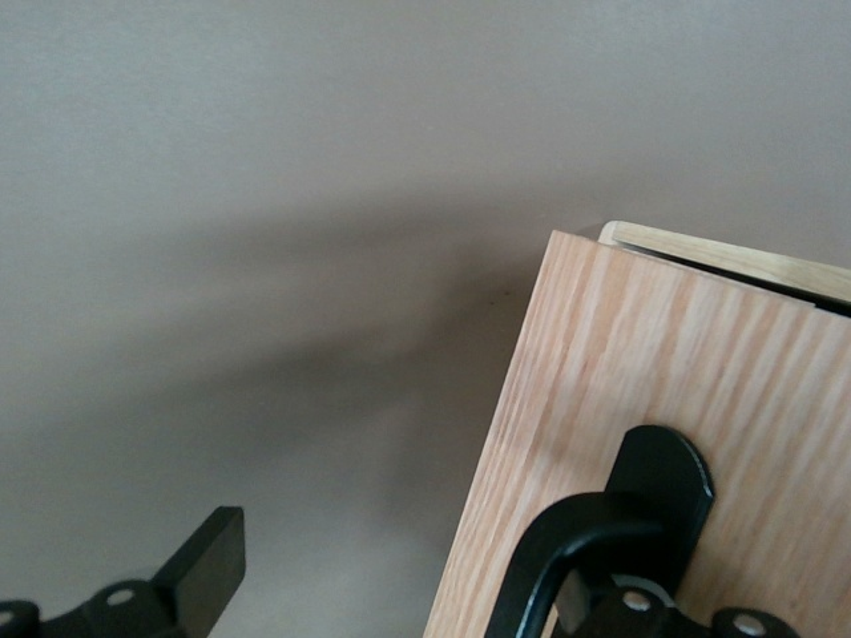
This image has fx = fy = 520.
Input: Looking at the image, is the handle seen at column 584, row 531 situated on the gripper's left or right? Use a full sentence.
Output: Measured against the claw, the handle seen at column 584, row 531 lies right.
